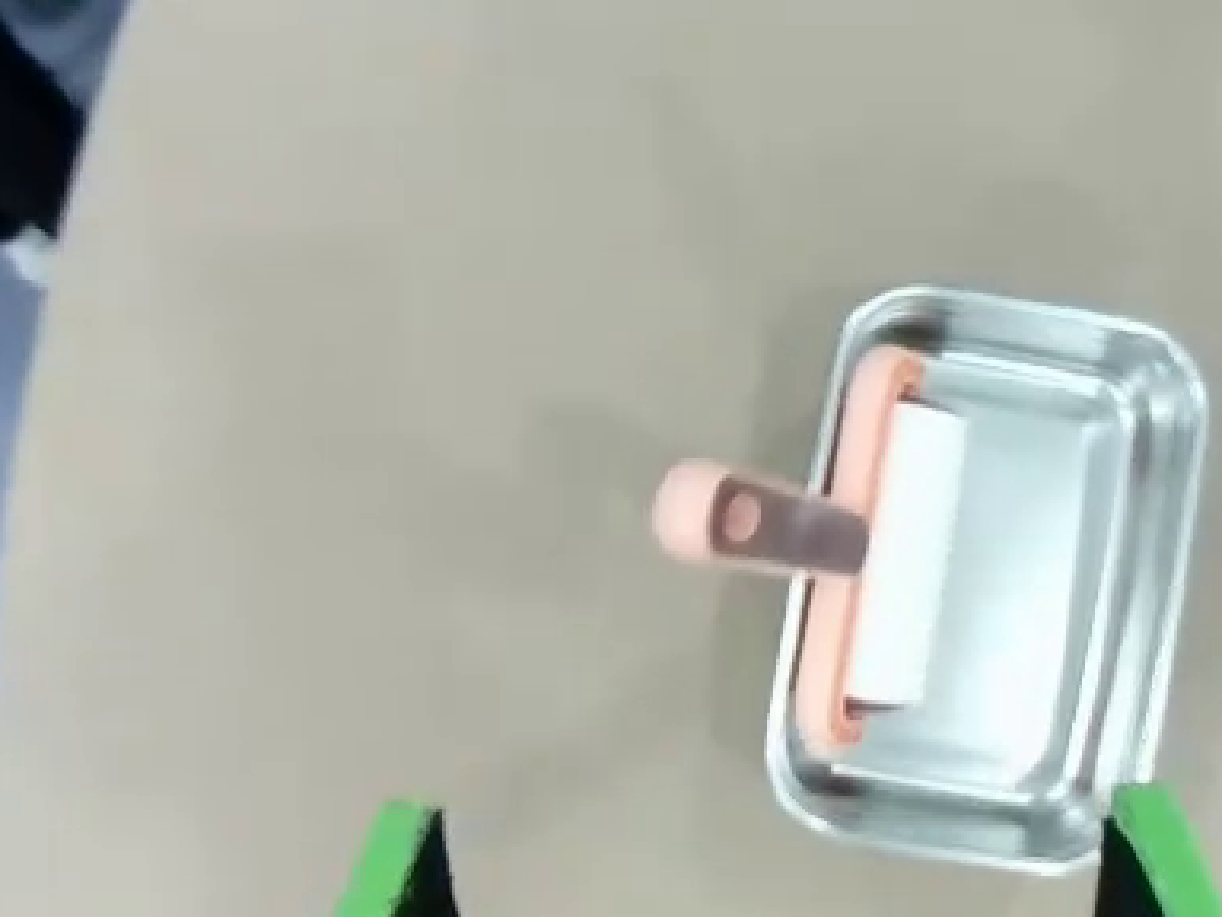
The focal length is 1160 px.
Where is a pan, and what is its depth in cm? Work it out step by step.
Pixel: (991, 581)
Opposite edges: (941, 856), (1036, 304)
Size in the image = √((1036 − 941)² + (856 − 304)²) = 560 px
True size ≈ 18.6 cm
Depth = focal length × true size / size in the image = 1160 × 18.6 / 560 = 38.5 cm
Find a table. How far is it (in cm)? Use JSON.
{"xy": [536, 71], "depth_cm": 44.2}
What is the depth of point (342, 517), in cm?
43.4
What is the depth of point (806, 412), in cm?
43.0
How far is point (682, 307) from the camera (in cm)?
43.4
